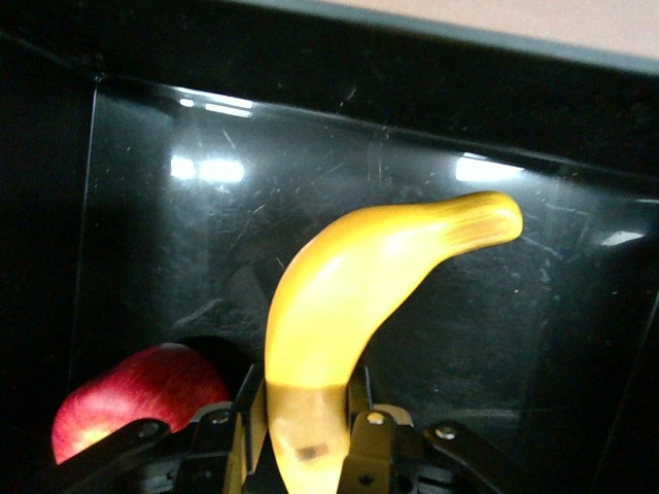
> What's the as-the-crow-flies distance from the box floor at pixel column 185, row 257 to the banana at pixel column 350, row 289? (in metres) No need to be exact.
Looks like 0.12 m.
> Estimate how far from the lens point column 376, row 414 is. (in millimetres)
Roughly 120 mm from the viewpoint.
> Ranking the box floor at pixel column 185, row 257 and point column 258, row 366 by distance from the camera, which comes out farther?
The box floor at pixel column 185, row 257, by depth.
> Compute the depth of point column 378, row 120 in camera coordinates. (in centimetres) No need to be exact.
I'd estimate 19 cm.
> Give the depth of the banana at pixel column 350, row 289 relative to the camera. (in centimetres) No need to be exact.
Roughly 13 cm.
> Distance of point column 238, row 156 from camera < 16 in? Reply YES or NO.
YES
